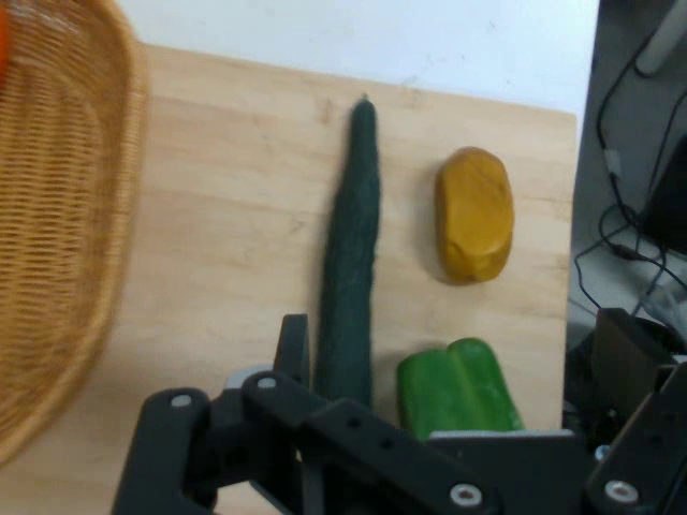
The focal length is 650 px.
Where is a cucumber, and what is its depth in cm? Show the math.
Position in the image: (349, 269)
Opposite edges: (325, 250), (375, 252)
Size in pixels = sqrt((375 - 325)**2 + (252 - 250)**2) = 50 px
Actual size ~ 3.3 cm
Distance = focal length * actual size / size in pixels = 650 * 3.3 / 50 = 42.9 cm
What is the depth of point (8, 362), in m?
0.398
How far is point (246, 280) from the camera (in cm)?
43.6
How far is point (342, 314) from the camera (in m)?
0.398
